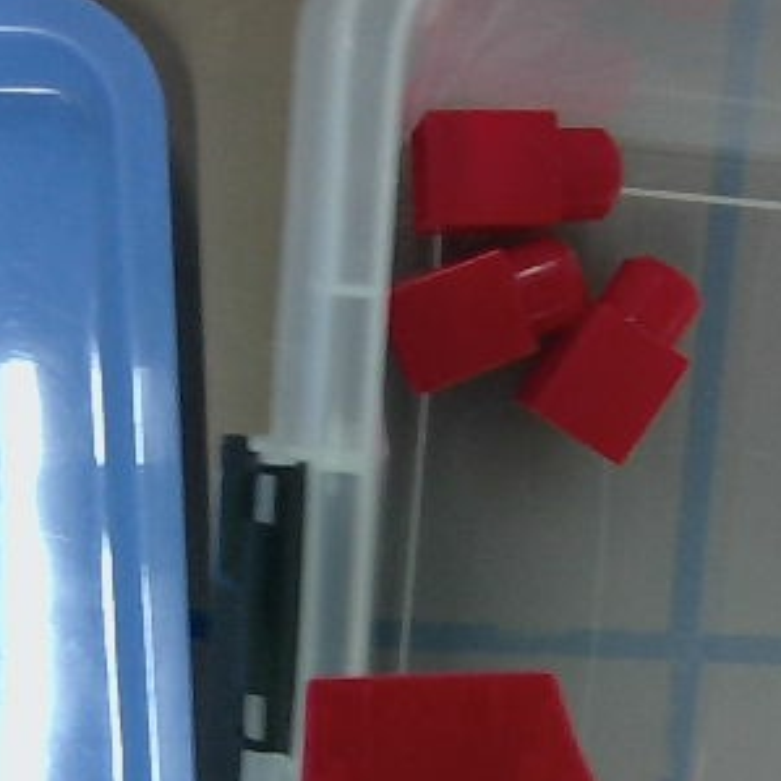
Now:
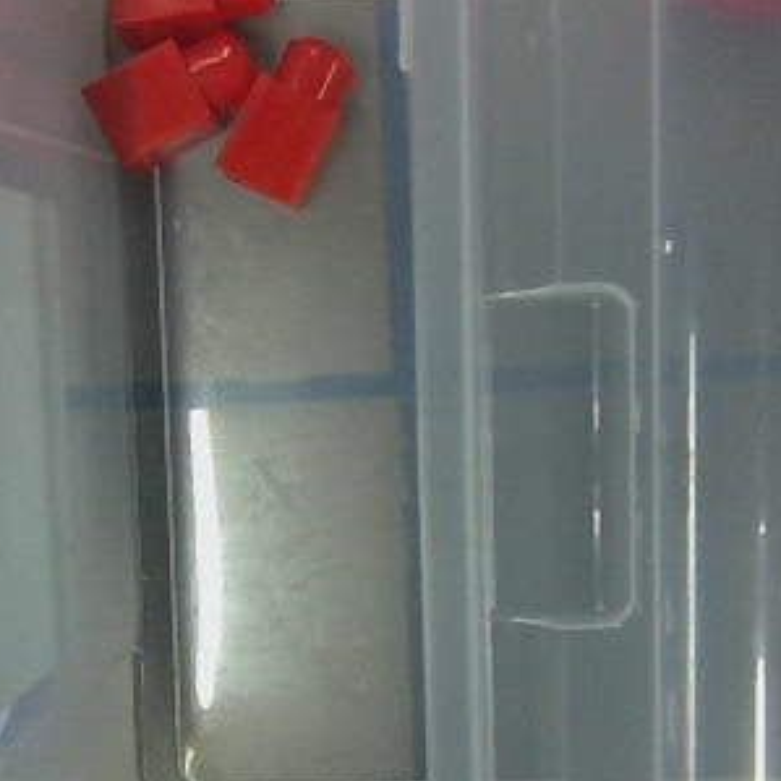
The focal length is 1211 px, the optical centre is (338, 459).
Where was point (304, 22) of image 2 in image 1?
[632, 224]
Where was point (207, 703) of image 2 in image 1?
out of view
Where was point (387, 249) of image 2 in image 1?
[685, 494]
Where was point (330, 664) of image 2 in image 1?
out of view
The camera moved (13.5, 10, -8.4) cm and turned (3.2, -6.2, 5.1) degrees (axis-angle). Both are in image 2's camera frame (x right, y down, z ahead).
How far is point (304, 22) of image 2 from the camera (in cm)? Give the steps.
Same point in image 1: (632, 224)
Lens distortion: small
Corrected for the turn = (632, 224) rotated by (-3.2, 6.2, -5.1) degrees = (751, 256)
Parallax in x = 751 - 304 = 447 px
Pixels from centre = 751 - 338 = 413 px
Depth = (focal length * move right - pixels from centre * move ahead) / parallax = (1211 * 13.5 - 413 * (-8.4)) / 447 = (16348.5 - (-3469.2)) / 447 = 19817.7 / 447 = 44.3 cm
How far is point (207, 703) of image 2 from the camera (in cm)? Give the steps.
Same point in image 1: out of view, so can't triangulate
Estimated depth: about 47.8 cm
